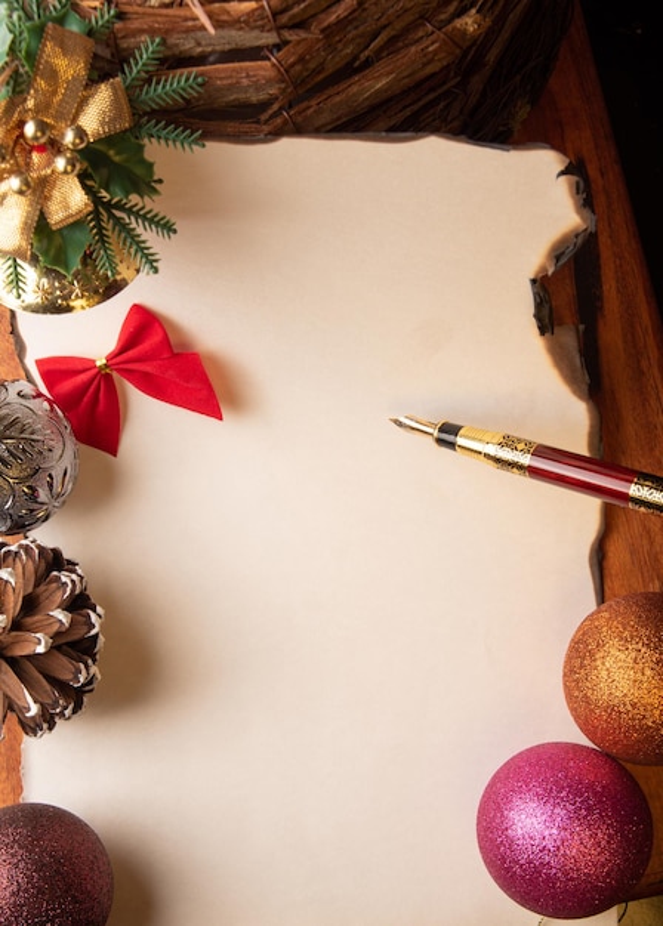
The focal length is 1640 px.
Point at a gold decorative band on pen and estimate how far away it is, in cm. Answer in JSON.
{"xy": [496, 448], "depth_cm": 60.5}
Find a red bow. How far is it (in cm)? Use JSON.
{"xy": [138, 370], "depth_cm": 62.7}
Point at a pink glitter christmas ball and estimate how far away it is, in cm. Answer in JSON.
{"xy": [564, 830], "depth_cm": 56.4}
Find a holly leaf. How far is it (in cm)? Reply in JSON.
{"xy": [122, 167], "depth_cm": 57.2}
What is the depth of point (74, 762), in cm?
61.1
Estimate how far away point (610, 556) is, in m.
0.643
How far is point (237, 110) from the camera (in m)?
0.613
